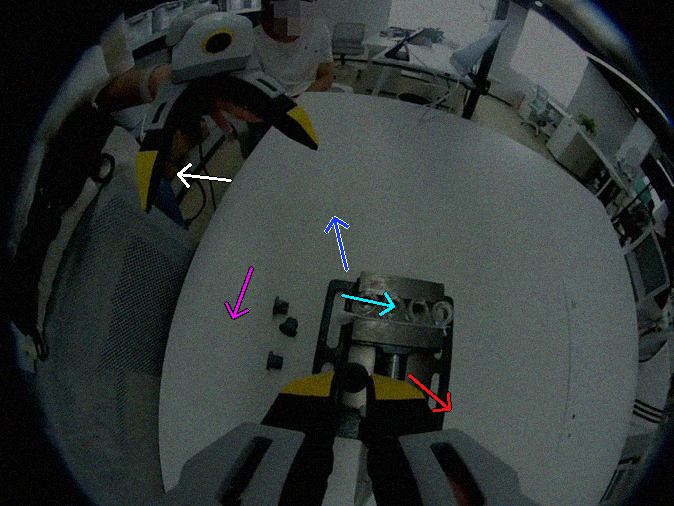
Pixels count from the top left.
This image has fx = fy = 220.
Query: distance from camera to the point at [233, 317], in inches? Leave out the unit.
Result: 8.3
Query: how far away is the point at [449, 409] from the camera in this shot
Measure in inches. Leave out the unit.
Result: 7.0
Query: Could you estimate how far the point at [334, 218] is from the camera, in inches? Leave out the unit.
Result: 10.5
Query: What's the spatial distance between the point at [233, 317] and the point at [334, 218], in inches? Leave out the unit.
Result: 6.5
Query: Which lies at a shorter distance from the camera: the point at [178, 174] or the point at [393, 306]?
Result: point at [393, 306]
